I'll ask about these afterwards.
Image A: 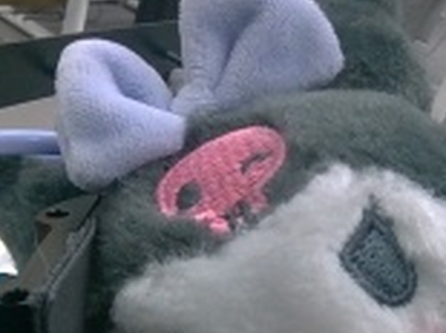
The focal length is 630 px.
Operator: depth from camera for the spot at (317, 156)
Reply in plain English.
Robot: The photo places the spot at (317, 156) at a depth of 89 millimetres.
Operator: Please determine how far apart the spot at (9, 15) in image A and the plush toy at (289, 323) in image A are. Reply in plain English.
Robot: The plush toy at (289, 323) in image A lies at a distance from the spot at (9, 15) in image A of about 2530 millimetres.
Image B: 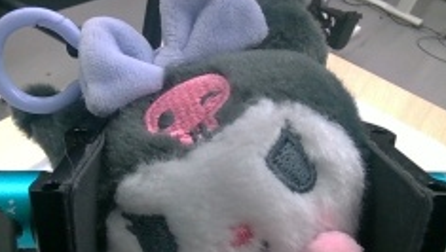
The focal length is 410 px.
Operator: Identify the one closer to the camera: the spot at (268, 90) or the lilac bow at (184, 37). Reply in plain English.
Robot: Weighing the spot at (268, 90) against the lilac bow at (184, 37) for camera distance, the nearer is the spot at (268, 90).
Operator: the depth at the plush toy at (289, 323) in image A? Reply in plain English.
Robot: The distance from the camera to the plush toy at (289, 323) in image A comes out to 79 millimetres.
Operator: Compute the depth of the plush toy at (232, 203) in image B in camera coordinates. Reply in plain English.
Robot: The plush toy at (232, 203) in image B has a depth from the camera of 82 millimetres.
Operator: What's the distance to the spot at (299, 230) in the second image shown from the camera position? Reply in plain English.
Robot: In camera coordinates, the spot at (299, 230) in the second image shown has a depth of 82 millimetres.
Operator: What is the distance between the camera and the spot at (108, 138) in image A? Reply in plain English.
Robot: As far as I can tell, the spot at (108, 138) in image A is 99 millimetres from the camera.
